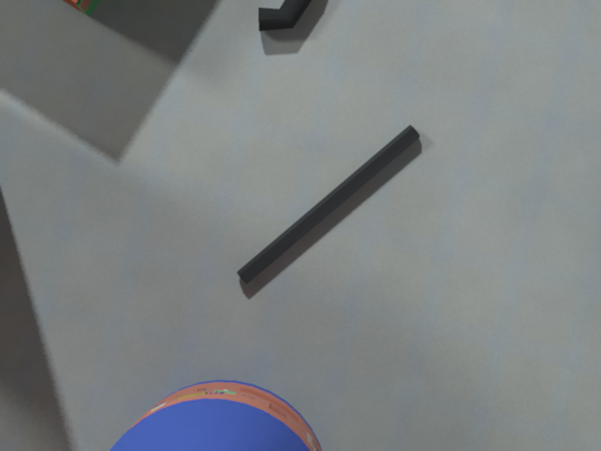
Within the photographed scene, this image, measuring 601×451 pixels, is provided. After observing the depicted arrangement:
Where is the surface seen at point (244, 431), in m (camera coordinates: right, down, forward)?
(-0.014, 0.050, 0.563)

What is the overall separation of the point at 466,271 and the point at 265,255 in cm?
5.9

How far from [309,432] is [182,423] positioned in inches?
3.45

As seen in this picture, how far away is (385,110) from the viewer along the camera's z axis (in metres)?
0.683

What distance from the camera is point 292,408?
673mm

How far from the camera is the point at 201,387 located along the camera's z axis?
0.646m

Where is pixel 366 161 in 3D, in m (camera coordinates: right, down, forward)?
(0.019, -0.019, 0.680)

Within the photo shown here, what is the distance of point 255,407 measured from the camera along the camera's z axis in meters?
0.585

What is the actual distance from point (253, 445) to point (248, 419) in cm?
1.0

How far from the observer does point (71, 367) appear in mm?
681

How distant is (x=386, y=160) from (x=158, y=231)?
70 millimetres

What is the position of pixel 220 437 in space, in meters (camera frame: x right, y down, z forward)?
(-0.019, 0.051, 0.558)

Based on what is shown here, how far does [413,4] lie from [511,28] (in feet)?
0.097

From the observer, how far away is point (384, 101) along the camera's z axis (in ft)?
2.240

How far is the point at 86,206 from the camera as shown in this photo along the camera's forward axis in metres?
0.682

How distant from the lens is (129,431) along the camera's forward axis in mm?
571

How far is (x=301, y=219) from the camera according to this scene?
2.227 ft

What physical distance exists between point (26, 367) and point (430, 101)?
14.2 cm
